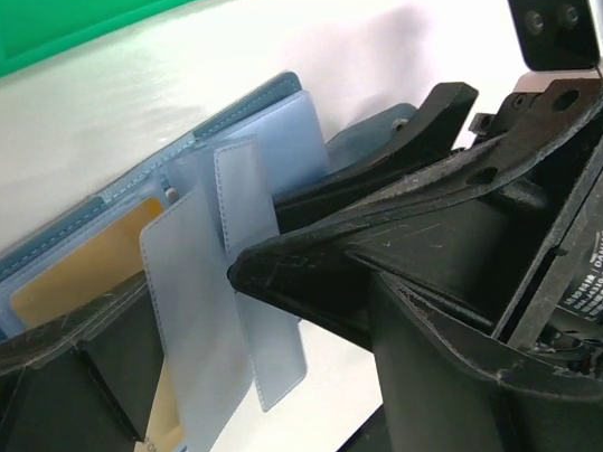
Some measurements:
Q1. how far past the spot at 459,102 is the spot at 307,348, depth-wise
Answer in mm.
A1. 42mm

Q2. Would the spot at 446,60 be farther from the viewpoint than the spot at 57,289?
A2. yes

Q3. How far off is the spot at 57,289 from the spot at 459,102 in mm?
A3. 166mm

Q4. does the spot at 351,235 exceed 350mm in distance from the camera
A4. no

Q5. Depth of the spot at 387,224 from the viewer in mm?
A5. 144mm

